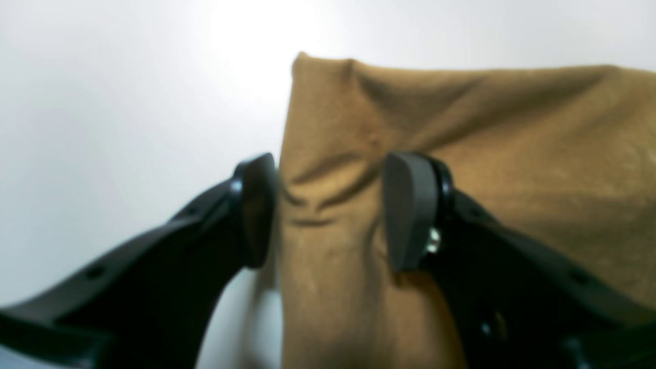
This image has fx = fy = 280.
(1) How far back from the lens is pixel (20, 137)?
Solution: 14 cm.
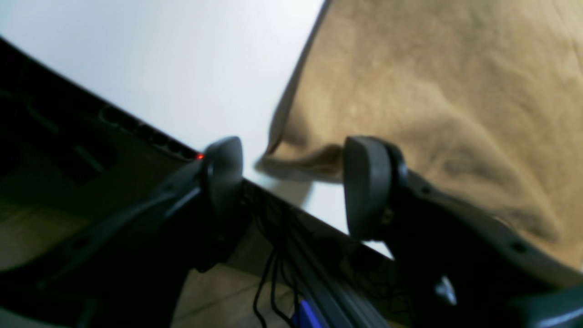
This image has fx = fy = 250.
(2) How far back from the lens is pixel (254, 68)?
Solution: 12 cm.
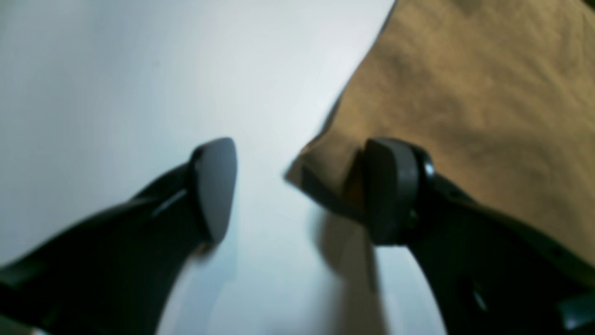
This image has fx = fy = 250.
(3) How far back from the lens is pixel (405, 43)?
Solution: 14 cm.
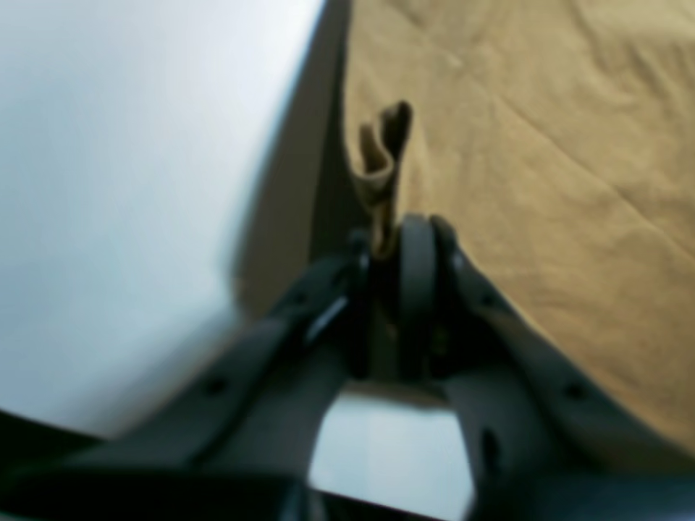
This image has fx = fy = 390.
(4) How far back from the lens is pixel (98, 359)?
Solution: 12 cm.
